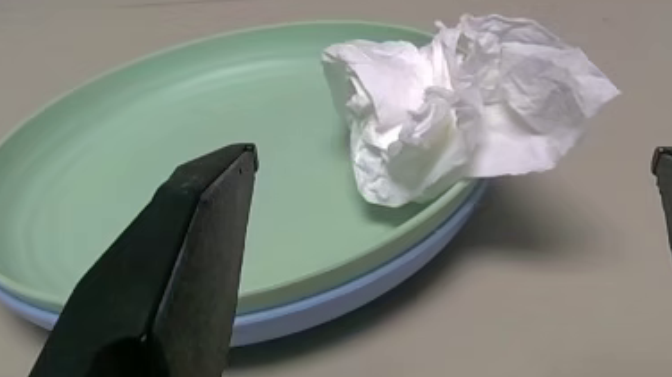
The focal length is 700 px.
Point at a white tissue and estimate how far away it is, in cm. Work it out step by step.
Location: (485, 102)
Endpoints: (350, 130), (595, 68)
Size in the image = √((595 - 350)² + (130 - 68)²) = 253 px
True size ≈ 7.4 cm
Depth = focal length · true size / size in the image = 700 · 7.4 / 253 = 20.5 cm
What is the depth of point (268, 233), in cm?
23.6
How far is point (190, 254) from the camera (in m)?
0.089
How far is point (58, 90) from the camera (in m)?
0.374
